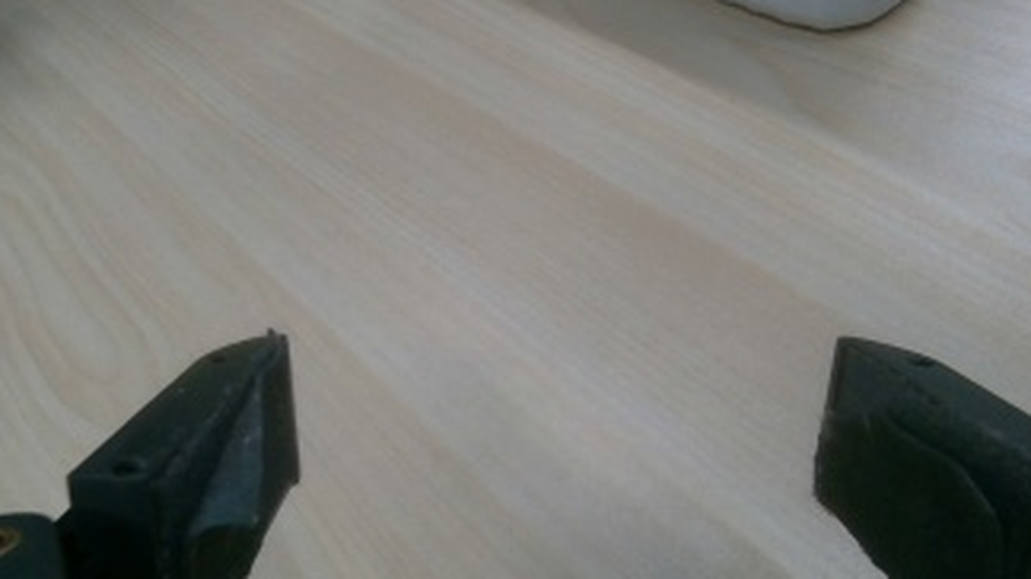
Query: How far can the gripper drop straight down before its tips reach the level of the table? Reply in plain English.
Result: The tips are 0.042 meters up.
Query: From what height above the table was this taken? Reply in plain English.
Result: It's 0.139 meters up.
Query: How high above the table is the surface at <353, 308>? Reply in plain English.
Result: Its height is 0.000 meters.
